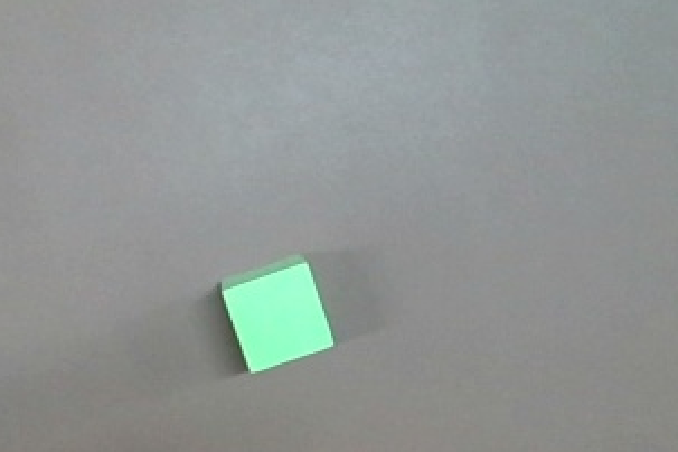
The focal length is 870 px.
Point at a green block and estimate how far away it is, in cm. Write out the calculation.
Position in the image: (274, 303)
Endpoints: (262, 269), (291, 358)
Apparent size = sqrt((291 - 262)^2 + (358 - 269)^2) = 94 px
Actual size ≈ 6.4 cm
Depth = focal length * actual size / apparent size = 870 * 6.4 / 94 = 59.2 cm
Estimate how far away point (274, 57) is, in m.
0.611
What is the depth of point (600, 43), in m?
0.608
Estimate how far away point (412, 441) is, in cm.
66.2
